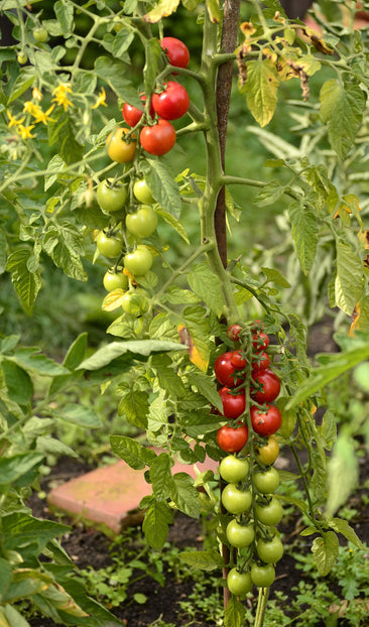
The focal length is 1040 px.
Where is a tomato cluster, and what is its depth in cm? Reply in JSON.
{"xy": [134, 186], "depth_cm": 79.7}
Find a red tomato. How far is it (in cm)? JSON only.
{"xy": [171, 101], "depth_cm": 78.3}
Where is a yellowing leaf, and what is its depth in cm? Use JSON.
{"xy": [261, 90], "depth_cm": 81.2}
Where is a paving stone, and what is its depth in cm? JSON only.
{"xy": [110, 495], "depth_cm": 138.5}
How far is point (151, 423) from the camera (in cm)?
86.8
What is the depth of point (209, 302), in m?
0.81
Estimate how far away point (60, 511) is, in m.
1.40
